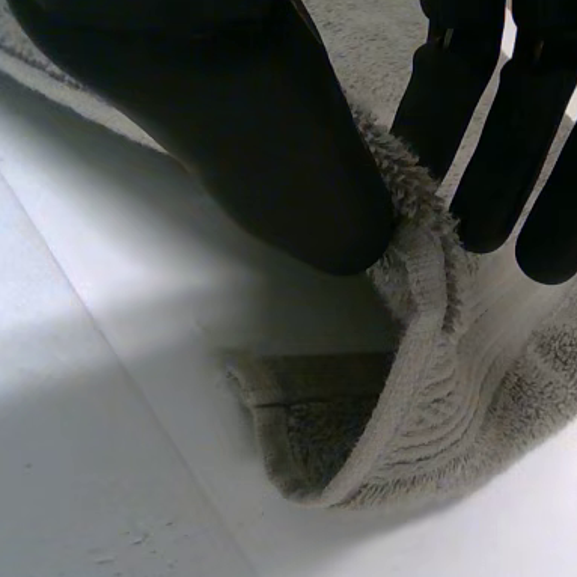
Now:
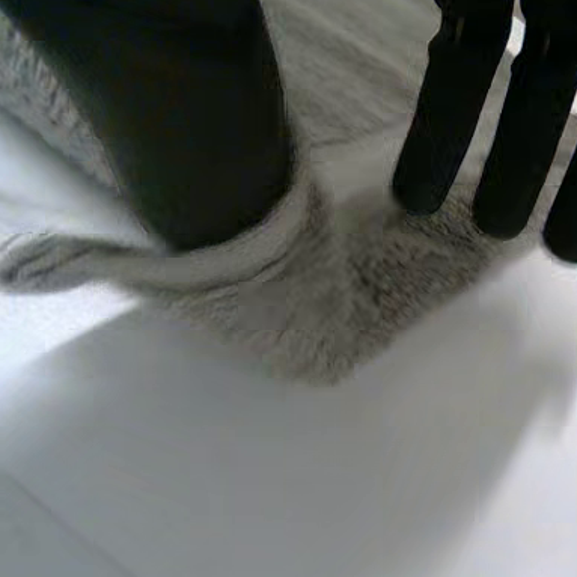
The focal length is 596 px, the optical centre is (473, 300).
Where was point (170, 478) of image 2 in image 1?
out of view
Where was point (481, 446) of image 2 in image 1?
out of view
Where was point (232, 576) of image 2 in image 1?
out of view
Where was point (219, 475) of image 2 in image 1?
out of view
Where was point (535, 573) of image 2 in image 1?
out of view
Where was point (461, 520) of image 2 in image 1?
out of view
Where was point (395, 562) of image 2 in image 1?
out of view
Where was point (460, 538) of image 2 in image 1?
out of view
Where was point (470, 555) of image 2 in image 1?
out of view
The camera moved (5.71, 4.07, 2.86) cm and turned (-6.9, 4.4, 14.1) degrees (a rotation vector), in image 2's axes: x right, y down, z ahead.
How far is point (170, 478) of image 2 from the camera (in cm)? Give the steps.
In image 1: out of view, so can't triangulate
Depth by eye ≈ 11.7 cm
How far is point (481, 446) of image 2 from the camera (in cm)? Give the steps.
In image 1: out of view, so can't triangulate
Depth by eye ≈ 16.4 cm
